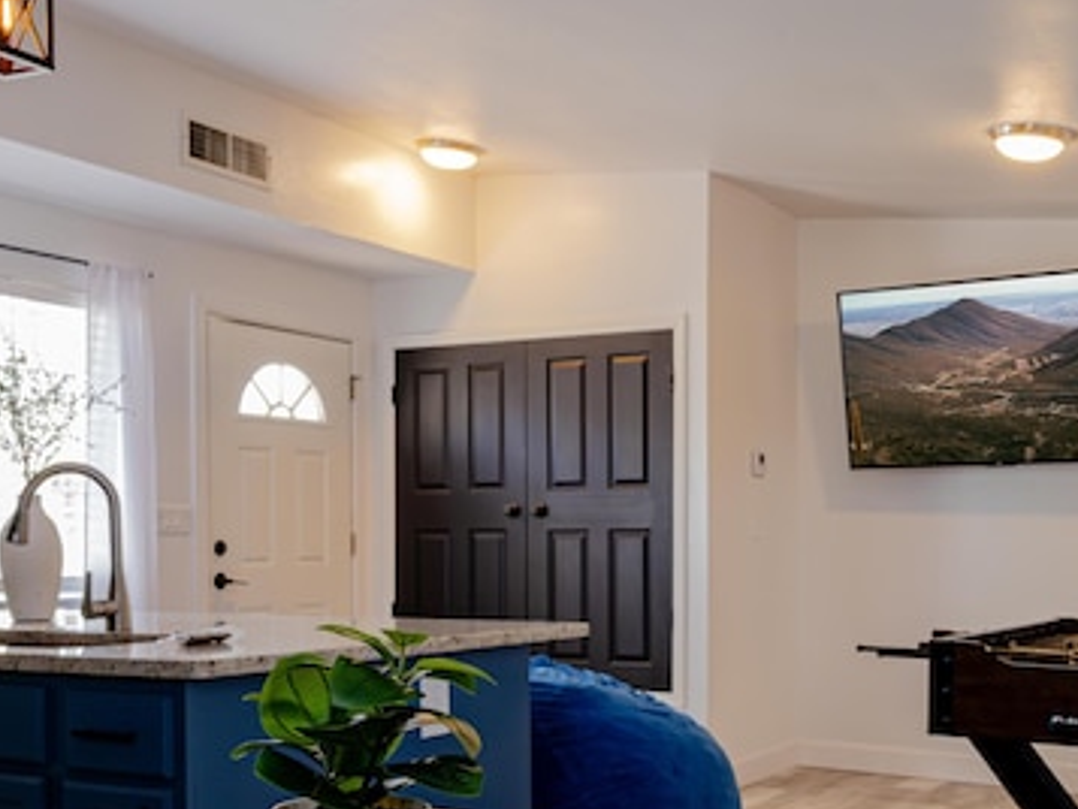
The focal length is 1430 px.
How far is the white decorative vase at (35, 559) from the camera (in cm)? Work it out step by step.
Opposite edges: (35, 494), (35, 623)
Real span ≈ 28.5 cm
Apparent span = 623 - 494 = 129 px
Depth = focal length × real span / apparent span = 1430 × 28.5 / 129 = 315.9 cm
